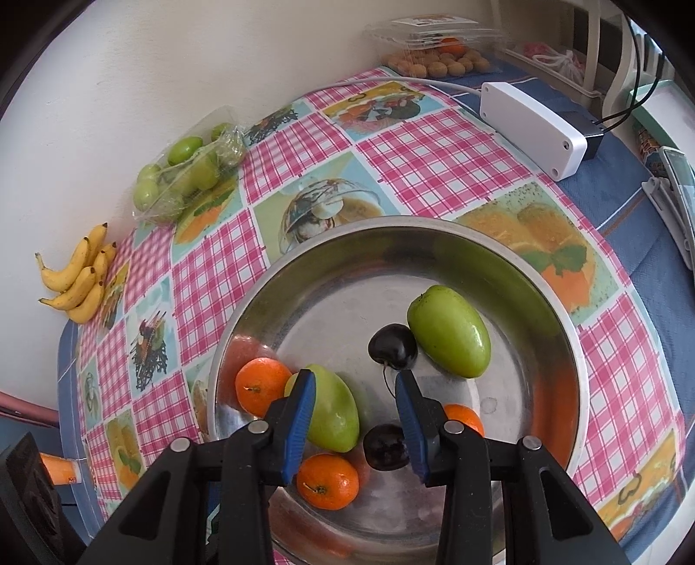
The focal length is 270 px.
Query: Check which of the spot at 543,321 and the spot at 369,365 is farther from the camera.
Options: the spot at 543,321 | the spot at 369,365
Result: the spot at 369,365
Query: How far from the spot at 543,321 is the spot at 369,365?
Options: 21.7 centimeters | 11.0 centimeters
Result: 11.0 centimeters
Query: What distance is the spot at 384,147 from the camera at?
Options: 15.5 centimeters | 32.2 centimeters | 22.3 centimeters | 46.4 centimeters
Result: 22.3 centimeters
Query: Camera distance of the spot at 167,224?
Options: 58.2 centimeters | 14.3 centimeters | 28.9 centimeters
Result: 28.9 centimeters
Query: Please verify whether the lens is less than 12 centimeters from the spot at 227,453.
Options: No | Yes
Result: Yes
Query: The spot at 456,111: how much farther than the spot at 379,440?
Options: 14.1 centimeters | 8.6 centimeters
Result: 8.6 centimeters
